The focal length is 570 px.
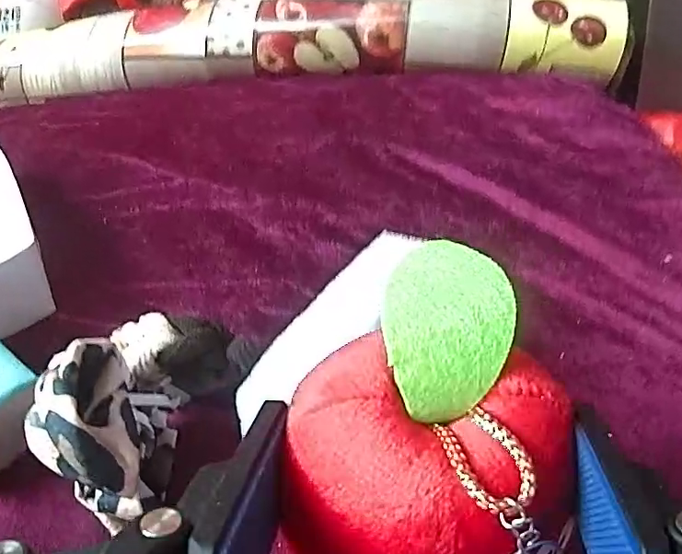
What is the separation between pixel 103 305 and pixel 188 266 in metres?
0.05

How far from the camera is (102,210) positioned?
1.163 ft

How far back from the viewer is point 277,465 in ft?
0.34

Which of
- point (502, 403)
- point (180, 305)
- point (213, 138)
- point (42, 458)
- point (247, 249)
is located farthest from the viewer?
point (213, 138)

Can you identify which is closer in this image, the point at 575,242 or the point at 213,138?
the point at 575,242

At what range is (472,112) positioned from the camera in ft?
1.52

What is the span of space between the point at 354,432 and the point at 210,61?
56.4cm

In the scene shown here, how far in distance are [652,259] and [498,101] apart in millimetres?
267

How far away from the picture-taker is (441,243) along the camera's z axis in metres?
0.12

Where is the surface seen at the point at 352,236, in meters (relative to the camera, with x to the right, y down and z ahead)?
(0.006, -0.022, 0.306)

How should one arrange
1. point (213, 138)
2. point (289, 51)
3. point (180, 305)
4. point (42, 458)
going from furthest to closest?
point (289, 51)
point (213, 138)
point (180, 305)
point (42, 458)

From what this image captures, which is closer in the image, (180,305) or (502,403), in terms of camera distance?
(502,403)

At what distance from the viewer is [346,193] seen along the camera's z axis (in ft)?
1.14

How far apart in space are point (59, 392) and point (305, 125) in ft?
1.16

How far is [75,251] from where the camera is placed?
0.32 m

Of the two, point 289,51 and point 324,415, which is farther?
point 289,51

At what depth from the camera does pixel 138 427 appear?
0.546 ft

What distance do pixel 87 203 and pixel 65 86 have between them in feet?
1.12

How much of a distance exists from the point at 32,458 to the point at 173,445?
6.6 cm

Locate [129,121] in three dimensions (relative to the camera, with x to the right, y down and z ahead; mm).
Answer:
(-206, -145, 503)

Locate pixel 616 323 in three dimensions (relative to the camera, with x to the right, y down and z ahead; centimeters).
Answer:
(12.0, 2.1, 22.8)

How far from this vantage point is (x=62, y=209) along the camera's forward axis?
1.181ft

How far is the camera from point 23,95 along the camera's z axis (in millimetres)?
615
